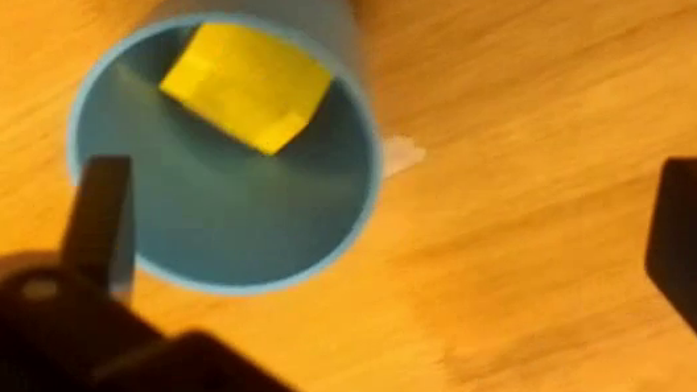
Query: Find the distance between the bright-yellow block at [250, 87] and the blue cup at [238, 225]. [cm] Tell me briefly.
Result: ~3.6 centimeters
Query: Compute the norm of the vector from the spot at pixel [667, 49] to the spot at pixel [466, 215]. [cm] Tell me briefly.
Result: It's about 8.2 centimeters.
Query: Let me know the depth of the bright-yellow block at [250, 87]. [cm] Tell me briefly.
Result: About 25.0 centimeters from the camera.
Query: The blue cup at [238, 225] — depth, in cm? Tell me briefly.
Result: The depth is 24.6 centimeters.
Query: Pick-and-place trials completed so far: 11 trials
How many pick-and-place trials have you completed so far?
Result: I have completed 11 trials so far.
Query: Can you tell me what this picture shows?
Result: It shows a blue cup with a yellow object inside it on a wooden surface, with dark gripper fingers at the edges.
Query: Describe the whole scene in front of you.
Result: A blue cup with a yellow, block-like object inside sits on a light wood-grained surface. My dark gripper fingers are visible at the left and right edges, and there is a small pale patch beside the cup. The image is somewhat blurry.
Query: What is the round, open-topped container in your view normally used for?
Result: It looks like a cup, which is normally used for holding drinks.
